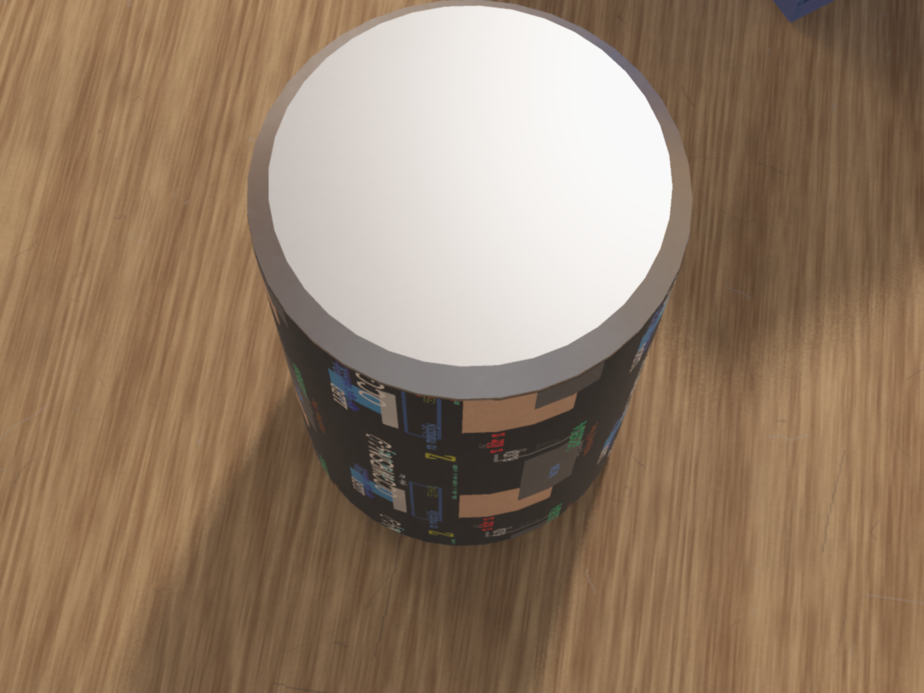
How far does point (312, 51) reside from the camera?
1.215ft

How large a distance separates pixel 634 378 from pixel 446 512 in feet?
0.170

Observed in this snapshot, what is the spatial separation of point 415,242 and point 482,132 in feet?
0.075

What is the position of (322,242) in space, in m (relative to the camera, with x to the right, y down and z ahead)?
(-0.022, -0.017, 0.230)

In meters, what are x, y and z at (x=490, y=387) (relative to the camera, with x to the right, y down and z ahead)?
(0.005, 0.006, 0.224)

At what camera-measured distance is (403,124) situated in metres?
0.238

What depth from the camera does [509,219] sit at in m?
0.232

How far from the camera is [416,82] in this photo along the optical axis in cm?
24.1

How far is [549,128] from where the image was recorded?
238 millimetres

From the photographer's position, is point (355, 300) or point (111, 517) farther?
point (111, 517)

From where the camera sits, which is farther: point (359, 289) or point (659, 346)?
point (659, 346)

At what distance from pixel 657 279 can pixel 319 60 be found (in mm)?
68

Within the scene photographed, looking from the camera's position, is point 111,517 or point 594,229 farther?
point 111,517

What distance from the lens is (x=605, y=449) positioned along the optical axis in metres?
0.303

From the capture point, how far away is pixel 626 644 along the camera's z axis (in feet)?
1.039

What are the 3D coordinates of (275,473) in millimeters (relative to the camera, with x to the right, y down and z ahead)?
(-43, 29, 330)

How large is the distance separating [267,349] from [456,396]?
0.125 meters

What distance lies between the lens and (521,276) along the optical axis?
0.748ft

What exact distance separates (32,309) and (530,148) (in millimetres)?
159

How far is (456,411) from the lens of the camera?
23.0 cm

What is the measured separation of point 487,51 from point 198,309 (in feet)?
0.422
